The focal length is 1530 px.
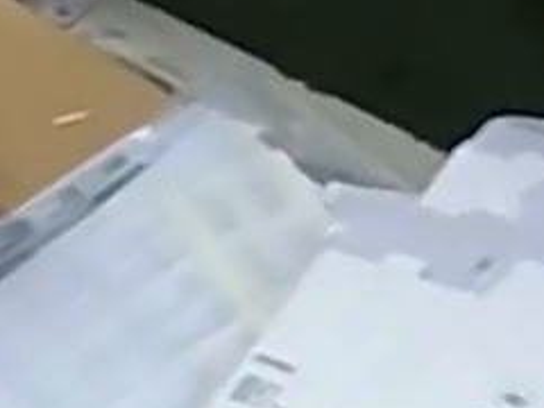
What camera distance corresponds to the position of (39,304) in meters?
0.616

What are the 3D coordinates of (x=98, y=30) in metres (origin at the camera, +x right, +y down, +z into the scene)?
(-0.085, -0.086, 0.750)

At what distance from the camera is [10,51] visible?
2.405ft

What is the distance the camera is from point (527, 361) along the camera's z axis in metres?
0.529

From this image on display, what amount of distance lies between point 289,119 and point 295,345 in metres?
0.167

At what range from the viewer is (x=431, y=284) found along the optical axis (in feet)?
1.837

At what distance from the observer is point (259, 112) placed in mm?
687

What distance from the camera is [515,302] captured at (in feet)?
1.810

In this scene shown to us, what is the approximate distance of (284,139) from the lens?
0.675 metres

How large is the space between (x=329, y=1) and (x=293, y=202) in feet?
0.814

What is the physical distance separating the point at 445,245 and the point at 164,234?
0.414 feet

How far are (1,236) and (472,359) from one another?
21.5 centimetres

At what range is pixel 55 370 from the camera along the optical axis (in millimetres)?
590

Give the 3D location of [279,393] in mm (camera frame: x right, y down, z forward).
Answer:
(3, 65, 532)

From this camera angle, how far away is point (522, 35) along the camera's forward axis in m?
0.862

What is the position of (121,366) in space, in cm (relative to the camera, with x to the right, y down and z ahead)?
(-5.9, 6.3, 59.4)

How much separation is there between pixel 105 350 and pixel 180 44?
0.194 metres

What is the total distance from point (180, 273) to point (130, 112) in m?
0.100
